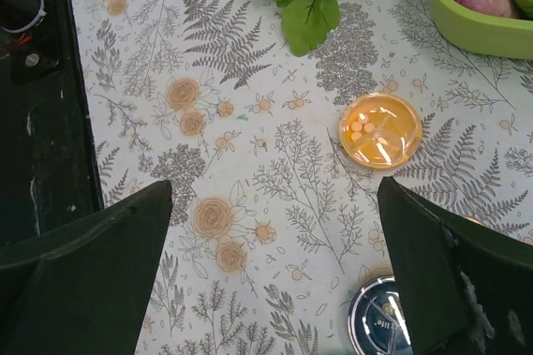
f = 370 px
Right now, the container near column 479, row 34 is 26.7 cm from the gripper tips.
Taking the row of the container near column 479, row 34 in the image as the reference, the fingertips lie below it.
